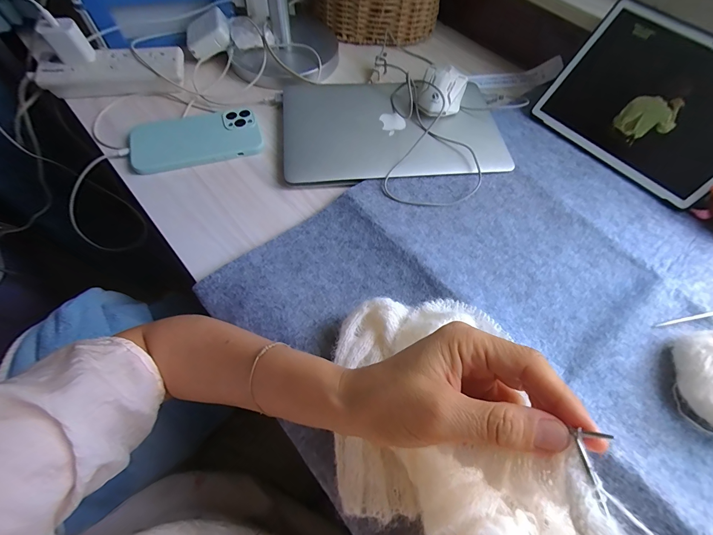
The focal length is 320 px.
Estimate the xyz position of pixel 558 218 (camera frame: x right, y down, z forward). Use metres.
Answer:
(0.248, -0.060, 0.397)

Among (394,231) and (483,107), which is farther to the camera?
(483,107)

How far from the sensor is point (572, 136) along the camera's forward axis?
18.61 inches

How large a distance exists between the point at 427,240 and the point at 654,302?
9.73 inches

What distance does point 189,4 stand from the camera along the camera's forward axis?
0.514 m

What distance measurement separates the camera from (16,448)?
0.181 m

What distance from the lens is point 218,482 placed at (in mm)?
405

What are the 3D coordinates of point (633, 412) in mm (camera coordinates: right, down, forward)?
(254, 133, 297)

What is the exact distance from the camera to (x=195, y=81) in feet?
1.606

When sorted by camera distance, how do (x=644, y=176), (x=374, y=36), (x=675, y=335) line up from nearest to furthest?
(x=675, y=335) → (x=644, y=176) → (x=374, y=36)

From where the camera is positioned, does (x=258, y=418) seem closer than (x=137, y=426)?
No

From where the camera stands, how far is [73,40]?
438mm

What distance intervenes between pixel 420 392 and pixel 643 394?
0.285 meters

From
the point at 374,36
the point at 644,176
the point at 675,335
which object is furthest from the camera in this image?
the point at 374,36

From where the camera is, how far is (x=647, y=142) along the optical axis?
42.3cm

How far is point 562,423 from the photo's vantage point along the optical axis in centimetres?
14.0

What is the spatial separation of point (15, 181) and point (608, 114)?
1.052 metres

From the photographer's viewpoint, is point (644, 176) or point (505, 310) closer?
point (505, 310)

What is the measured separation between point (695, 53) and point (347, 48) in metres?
0.473

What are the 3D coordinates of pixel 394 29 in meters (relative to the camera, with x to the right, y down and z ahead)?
(0.065, -0.409, 0.556)

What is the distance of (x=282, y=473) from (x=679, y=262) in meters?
0.579

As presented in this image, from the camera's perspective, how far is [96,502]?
0.346 meters

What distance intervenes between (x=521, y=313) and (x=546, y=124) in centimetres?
32.2
